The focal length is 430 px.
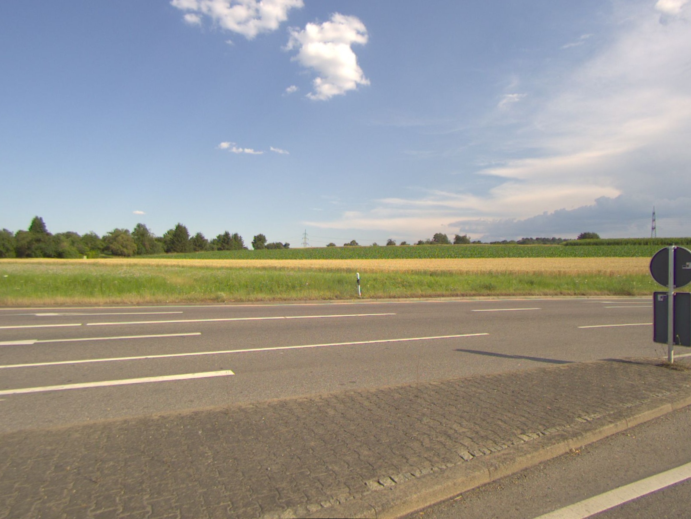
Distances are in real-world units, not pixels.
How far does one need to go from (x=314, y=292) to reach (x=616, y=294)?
48.5 ft

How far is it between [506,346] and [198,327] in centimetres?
646

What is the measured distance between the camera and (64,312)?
37.4 feet

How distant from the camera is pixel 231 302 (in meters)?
15.1

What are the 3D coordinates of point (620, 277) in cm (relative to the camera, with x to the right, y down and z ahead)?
(1581, 101, 2497)

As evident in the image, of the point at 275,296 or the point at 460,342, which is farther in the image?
the point at 275,296

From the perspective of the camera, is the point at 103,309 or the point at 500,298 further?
the point at 500,298

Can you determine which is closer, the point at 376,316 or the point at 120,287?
the point at 376,316

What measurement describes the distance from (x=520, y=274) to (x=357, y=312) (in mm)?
15039

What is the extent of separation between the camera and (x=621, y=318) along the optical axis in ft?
40.9

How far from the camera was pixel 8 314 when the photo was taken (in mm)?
10805

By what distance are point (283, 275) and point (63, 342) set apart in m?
12.8

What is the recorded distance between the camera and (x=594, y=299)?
18226mm

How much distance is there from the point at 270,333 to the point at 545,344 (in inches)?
213

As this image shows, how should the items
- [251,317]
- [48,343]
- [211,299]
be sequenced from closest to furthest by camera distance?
[48,343], [251,317], [211,299]

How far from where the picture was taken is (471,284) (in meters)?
20.3

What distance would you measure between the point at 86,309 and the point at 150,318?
3.03 m

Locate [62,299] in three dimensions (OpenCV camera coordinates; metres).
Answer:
(-9.27, 1.26, 13.65)

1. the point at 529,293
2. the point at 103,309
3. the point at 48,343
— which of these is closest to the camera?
the point at 48,343

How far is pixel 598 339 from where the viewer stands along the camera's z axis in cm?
888

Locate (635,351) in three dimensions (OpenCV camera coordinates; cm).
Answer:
(501, 153, 751)

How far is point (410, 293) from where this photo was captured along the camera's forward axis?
18136 mm

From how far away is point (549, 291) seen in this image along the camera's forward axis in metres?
20.4
